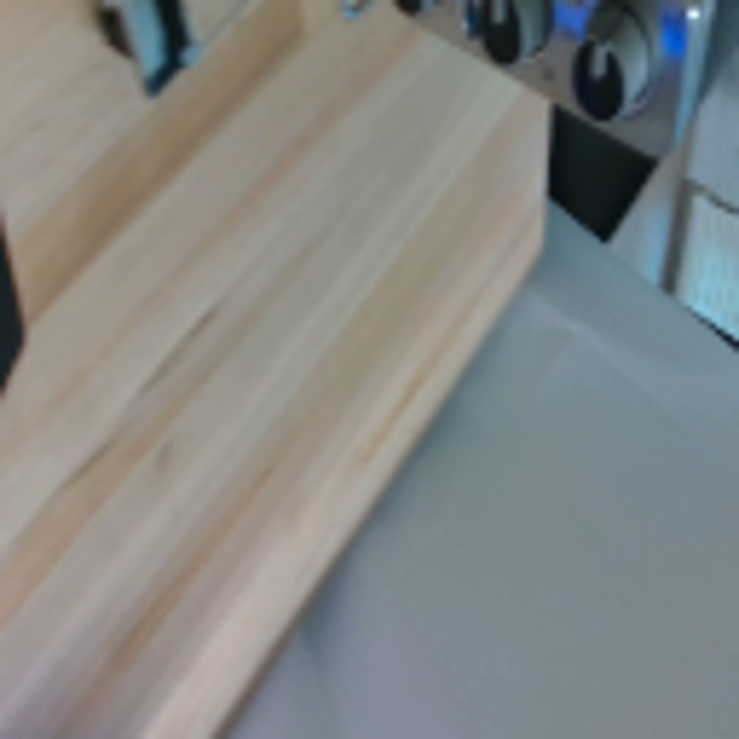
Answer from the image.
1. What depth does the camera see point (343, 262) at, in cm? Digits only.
54.9
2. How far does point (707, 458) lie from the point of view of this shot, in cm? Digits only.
68.2
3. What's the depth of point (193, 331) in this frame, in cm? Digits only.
45.9
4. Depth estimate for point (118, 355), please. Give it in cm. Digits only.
42.2
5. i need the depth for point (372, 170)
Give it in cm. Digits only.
54.0
